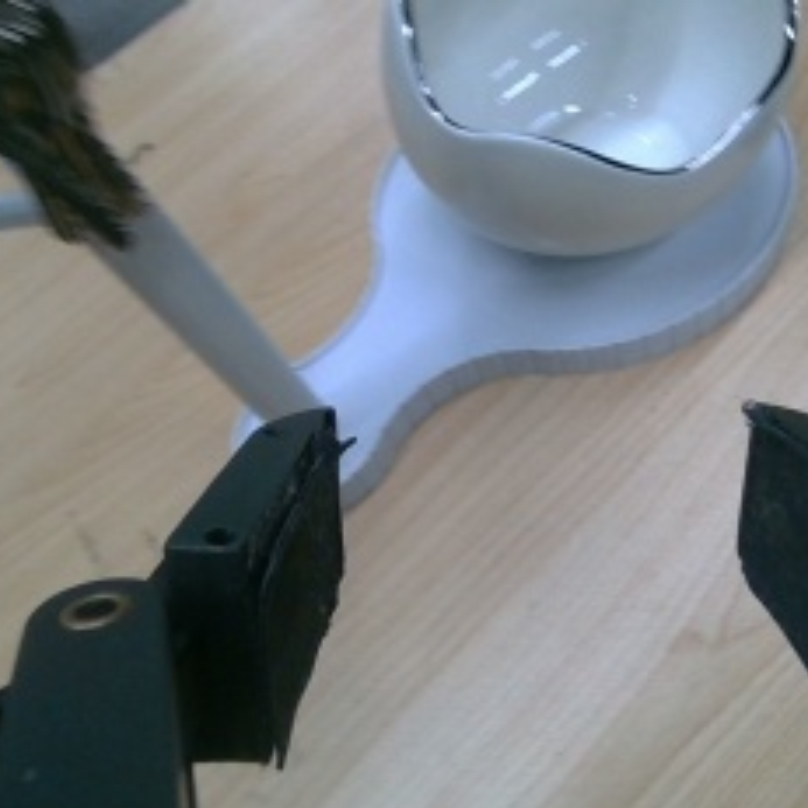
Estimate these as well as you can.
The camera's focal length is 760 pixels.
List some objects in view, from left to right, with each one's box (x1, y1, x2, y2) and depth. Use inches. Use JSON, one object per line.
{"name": "white plastic stick", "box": [91, 206, 322, 420], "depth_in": 7.3}
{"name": "white ceramic bowl", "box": [385, 0, 798, 255], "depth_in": 12.3}

